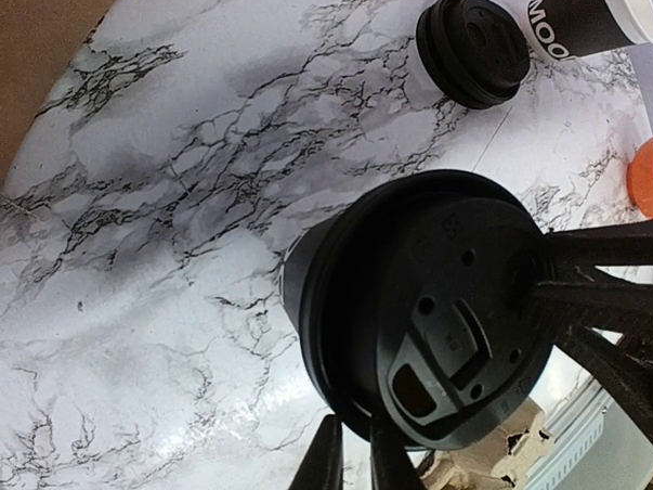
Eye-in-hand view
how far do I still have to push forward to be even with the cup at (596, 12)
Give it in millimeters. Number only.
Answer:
191
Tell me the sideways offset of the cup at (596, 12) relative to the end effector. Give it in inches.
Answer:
right by 7.2
